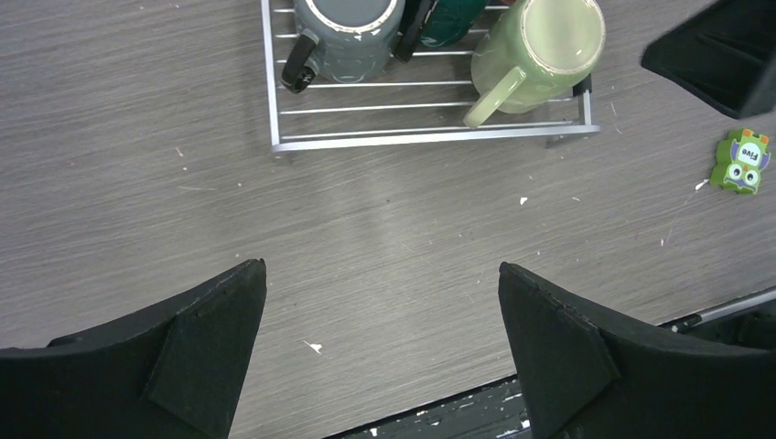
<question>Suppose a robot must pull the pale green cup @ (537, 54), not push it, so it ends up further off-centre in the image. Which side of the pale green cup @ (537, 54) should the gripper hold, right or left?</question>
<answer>Right</answer>
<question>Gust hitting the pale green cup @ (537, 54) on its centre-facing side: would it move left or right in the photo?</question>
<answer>Right</answer>
